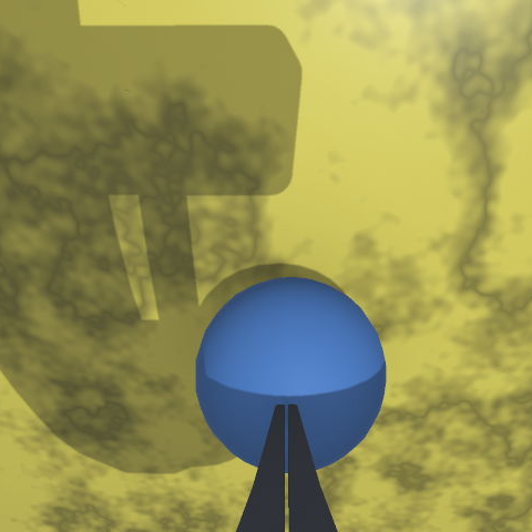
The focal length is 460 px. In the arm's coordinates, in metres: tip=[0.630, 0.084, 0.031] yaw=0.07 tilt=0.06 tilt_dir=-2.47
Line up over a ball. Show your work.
Ball: pixel (290, 366)
Going straight down, the gripper lands at: (286, 406)
Offset right in the image: about 0.001 m
Offset up in the image: about 0.010 m
Image right, in the arm's axes = (cos(yaw), sin(yaw)) = (cos(0.07), sin(0.07)) = (0.998, 0.070)
Image up, in the arm's axes = (-sin(yaw), cos(yaw)) = (-0.070, 0.998)
Move = offset right * image right + offset up * image up = 0.001 * (0.998, 0.070) + 0.010 * (-0.070, 0.998) = (0.000, 0.010) m
Goal = tip + move = (0.630, 0.084) + (0.000, 0.010) = (0.630, 0.094) m
Length of the move = sqrt(0.000^2 + 0.010^2) = 0.010 m
Lined up before moving (within 0.02 m)? 0.010 < 0.02, so yes
